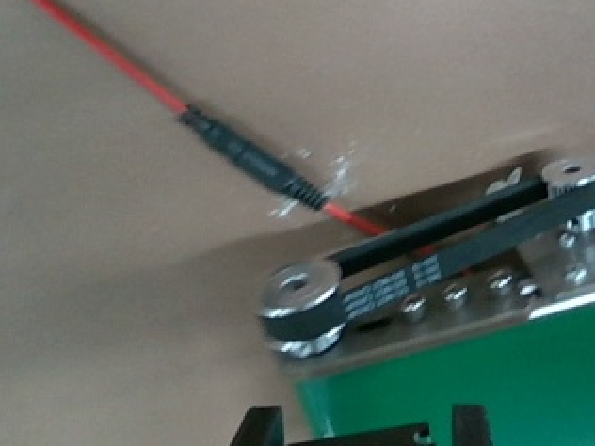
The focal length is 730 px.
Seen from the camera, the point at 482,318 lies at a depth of 225 millimetres.
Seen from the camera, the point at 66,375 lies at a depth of 313 millimetres.
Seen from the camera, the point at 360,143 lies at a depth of 270 millimetres.
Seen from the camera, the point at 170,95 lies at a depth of 261 millimetres.
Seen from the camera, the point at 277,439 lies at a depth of 160 millimetres.
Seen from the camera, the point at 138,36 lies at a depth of 252 millimetres.
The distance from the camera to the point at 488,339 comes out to 227 millimetres.
